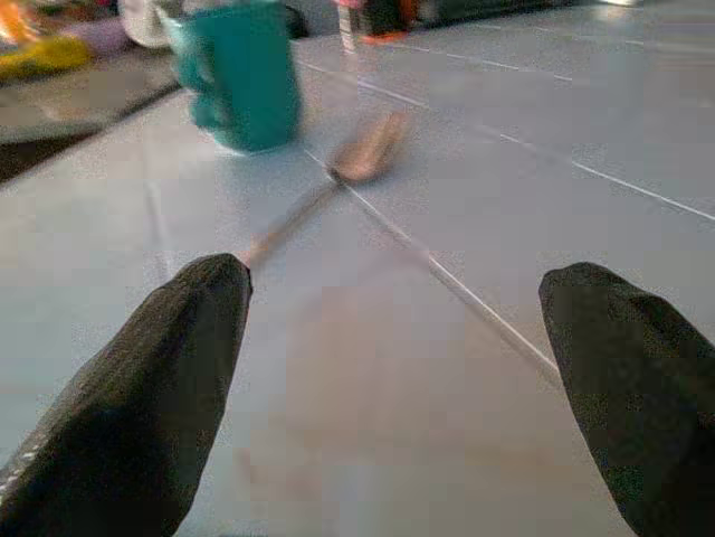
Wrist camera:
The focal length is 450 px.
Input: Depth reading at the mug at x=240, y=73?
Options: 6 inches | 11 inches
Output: 11 inches
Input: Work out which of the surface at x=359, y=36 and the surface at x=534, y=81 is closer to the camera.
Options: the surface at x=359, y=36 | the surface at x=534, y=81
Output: the surface at x=534, y=81
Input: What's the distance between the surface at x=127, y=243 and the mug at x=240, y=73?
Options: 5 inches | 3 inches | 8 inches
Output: 5 inches
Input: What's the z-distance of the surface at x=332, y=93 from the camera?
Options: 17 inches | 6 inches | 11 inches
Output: 17 inches
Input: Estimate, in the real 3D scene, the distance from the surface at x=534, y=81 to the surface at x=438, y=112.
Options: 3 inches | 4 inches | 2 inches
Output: 4 inches
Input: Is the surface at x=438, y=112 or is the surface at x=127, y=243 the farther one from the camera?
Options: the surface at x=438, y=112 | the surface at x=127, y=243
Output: the surface at x=438, y=112
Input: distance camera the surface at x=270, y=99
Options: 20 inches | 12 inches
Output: 12 inches
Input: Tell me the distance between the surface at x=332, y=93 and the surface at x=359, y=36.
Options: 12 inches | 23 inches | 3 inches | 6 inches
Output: 12 inches
